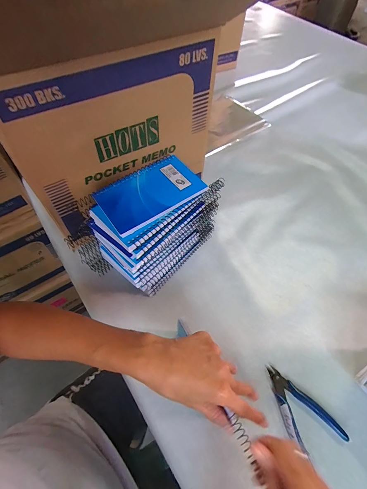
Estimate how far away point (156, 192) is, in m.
0.333
